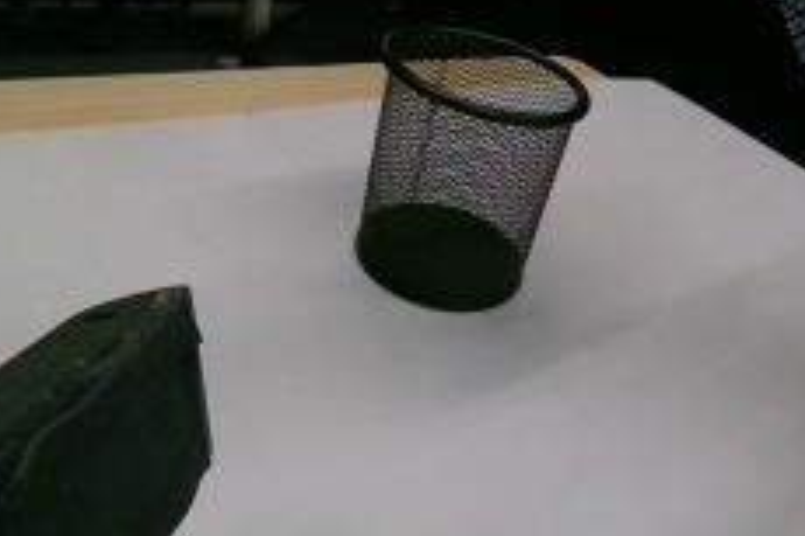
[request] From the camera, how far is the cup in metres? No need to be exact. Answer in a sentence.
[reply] The camera sees the cup at a depth of 0.28 m.
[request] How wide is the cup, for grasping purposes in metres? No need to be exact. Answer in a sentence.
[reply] The physical width of the cup comes out to 0.08 m.
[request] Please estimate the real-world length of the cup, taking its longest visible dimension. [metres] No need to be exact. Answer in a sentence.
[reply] In the real world, the longest dimension of the cup is about 0.13 m.
